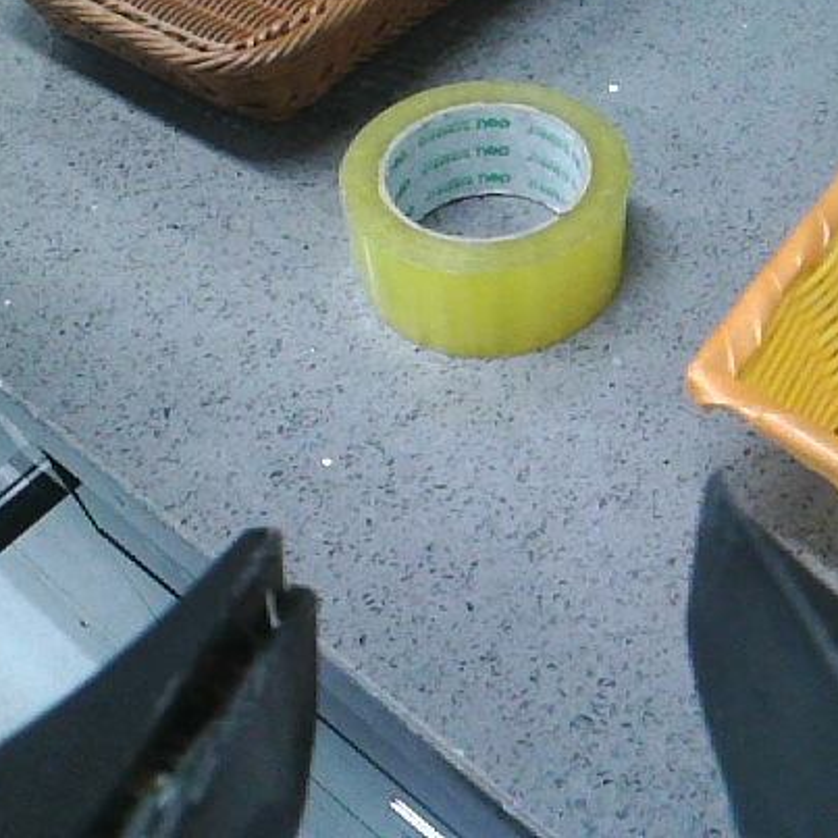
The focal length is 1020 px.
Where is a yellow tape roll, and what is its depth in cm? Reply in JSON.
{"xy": [506, 296], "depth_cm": 36.8}
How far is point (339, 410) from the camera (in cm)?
37.9
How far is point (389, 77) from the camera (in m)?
0.512
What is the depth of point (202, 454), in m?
0.369
